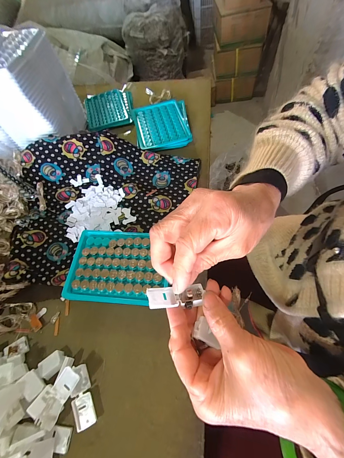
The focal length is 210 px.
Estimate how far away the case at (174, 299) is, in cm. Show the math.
Endpoints: (147, 299), (204, 293)
Real size ≈ 5.3 cm
Apparent size = √((204 − 147)² + (299 − 293)²) = 57 px
Distance from the camera = focal length × real size ÷ apparent size = 210 × 5.3 ÷ 57 = 19.5 cm
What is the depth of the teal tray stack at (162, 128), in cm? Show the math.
Endpoints: (136, 134), (188, 121)
Real size ≈ 10.7 cm
Apparent size = √((188 − 136)² + (134 − 121)²) = 54 px
Distance from the camera = focal length × real size ÷ apparent size = 210 × 10.7 ÷ 54 = 41.6 cm
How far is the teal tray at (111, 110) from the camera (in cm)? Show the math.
Endpoints: (84, 108), (133, 108)
Real size ≈ 10.8 cm
Apparent size = 133 − 84 = 49 px
Distance from the camera = focal length × real size ÷ apparent size = 210 × 10.8 ÷ 49 = 46.3 cm
